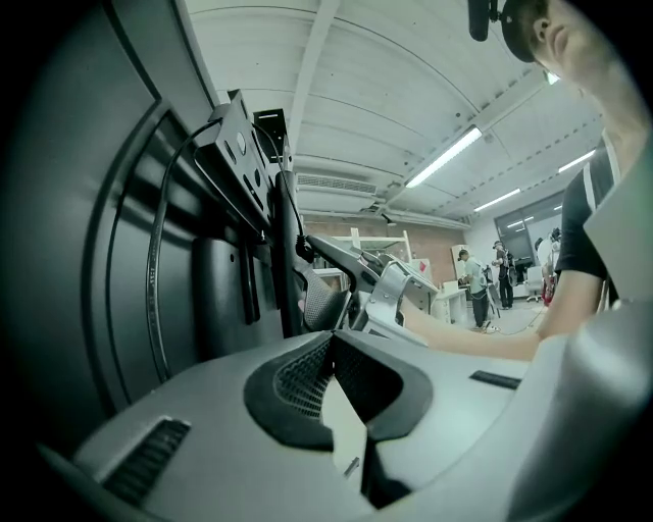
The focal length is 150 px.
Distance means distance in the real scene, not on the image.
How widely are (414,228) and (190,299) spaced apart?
13.500ft

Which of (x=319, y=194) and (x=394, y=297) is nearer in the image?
(x=394, y=297)

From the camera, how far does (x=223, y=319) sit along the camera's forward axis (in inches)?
6.72

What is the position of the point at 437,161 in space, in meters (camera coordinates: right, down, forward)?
(1.346, -1.204, 1.499)

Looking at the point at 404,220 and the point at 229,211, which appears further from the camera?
the point at 404,220

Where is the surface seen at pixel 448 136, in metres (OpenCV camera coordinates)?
(1.614, -1.654, 1.435)

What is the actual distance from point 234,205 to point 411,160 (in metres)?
2.65

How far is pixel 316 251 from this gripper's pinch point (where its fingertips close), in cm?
10.5

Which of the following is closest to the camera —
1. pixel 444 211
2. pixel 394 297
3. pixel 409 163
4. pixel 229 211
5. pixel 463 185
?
pixel 394 297

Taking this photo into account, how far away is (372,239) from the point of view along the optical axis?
87.99 inches

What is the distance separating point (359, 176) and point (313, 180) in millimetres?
797

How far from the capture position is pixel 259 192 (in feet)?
0.72

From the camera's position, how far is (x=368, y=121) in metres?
1.35

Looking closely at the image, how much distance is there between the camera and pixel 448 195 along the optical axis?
292.2 cm

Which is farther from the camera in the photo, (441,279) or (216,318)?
(441,279)

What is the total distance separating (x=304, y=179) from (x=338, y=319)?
214.3 centimetres

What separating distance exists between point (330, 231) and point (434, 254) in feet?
9.31

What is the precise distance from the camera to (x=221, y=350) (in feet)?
0.51

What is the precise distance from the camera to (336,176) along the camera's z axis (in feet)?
7.31

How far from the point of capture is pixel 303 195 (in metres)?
2.18

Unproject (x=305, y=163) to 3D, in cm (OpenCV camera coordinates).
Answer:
(-31.4, -129.1, 189.9)

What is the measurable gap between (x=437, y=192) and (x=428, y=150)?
4.733 feet

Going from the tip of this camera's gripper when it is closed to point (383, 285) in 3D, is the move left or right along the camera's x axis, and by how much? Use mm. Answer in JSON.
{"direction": "right", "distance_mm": 48}

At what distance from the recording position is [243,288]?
233 mm

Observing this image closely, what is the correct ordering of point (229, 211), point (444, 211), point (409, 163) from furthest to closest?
1. point (444, 211)
2. point (409, 163)
3. point (229, 211)

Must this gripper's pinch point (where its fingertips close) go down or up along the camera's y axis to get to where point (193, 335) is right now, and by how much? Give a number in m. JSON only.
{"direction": "down", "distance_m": 0.038}

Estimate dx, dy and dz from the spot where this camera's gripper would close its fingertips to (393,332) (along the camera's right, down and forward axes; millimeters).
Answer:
(43, 6, 0)
